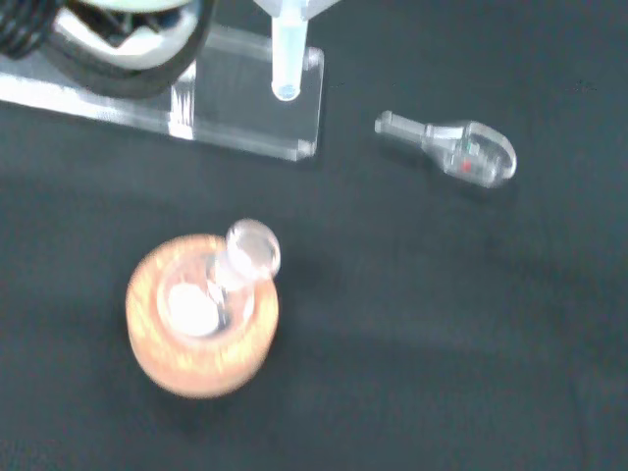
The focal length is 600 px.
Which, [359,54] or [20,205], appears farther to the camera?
[359,54]

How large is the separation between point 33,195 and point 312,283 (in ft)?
0.573

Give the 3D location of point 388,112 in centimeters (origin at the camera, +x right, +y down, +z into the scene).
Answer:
(5.5, -9.6, 46.5)

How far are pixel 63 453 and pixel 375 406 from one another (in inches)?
6.46

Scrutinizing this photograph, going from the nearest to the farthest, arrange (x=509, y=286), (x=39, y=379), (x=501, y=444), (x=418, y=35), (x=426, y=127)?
(x=39, y=379) → (x=501, y=444) → (x=509, y=286) → (x=426, y=127) → (x=418, y=35)

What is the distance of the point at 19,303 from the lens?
326 millimetres

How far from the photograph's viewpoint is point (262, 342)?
0.315 m

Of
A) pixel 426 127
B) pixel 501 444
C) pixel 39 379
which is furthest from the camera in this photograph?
pixel 426 127

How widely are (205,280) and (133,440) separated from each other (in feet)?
0.287

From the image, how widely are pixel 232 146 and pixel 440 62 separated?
0.682ft

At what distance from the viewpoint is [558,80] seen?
21.08 inches

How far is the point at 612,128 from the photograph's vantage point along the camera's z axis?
0.520m

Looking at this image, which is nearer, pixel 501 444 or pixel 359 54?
pixel 501 444

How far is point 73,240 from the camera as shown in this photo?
0.351 meters

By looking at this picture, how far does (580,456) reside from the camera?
1.171ft

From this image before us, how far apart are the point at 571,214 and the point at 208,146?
0.898 ft

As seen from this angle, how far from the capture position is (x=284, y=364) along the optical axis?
343 millimetres

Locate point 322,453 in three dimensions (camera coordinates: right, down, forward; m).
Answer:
(0.003, 0.117, 0.323)

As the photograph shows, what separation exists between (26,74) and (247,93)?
5.78 inches

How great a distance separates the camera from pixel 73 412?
0.305 metres

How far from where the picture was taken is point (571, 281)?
42.3cm

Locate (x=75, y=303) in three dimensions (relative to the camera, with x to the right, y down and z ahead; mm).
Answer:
(-133, 37, 333)

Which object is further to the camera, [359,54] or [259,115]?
[359,54]
